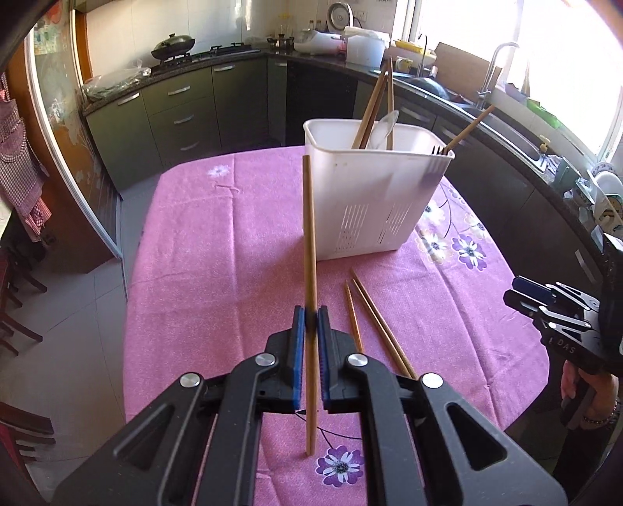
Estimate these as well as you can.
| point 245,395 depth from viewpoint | 2.4 inches |
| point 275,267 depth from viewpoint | 11.5 inches |
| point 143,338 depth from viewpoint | 8.6 inches |
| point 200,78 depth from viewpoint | 43.3 inches |
